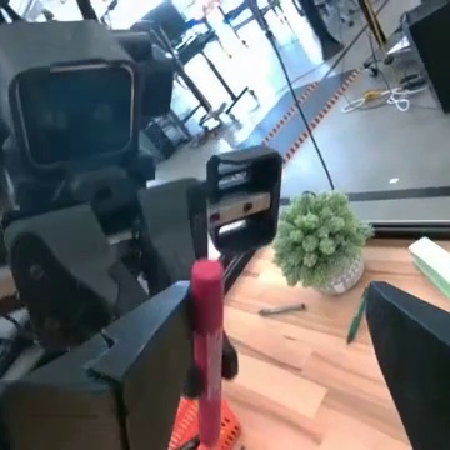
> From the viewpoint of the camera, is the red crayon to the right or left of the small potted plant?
left
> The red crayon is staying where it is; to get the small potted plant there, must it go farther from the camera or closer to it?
closer
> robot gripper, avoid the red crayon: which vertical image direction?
down
